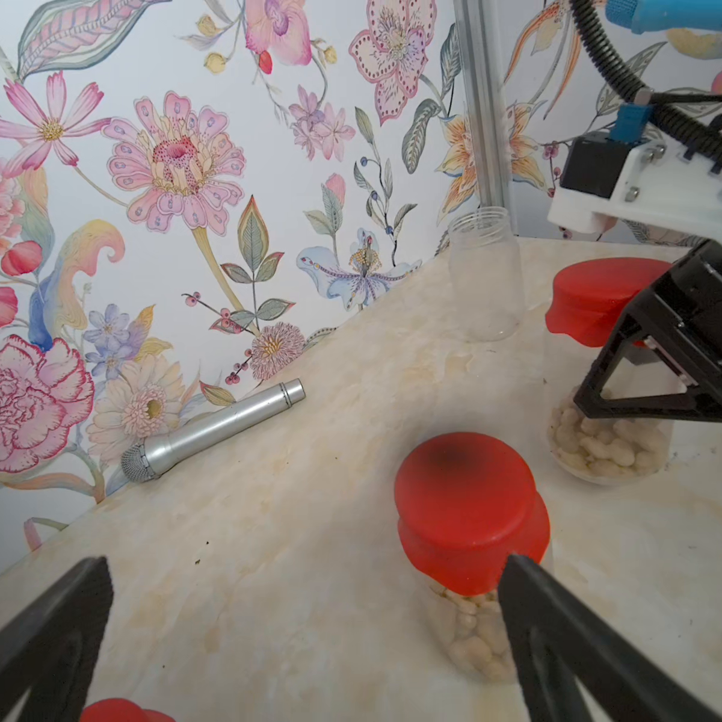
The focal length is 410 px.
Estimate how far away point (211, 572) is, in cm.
36.2
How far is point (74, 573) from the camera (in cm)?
8.6
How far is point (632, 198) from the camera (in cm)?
19.9
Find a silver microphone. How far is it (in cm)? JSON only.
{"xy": [165, 449], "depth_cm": 48.3}
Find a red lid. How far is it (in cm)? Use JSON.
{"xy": [595, 287], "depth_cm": 23.7}
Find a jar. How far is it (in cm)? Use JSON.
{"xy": [470, 505], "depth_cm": 18.3}
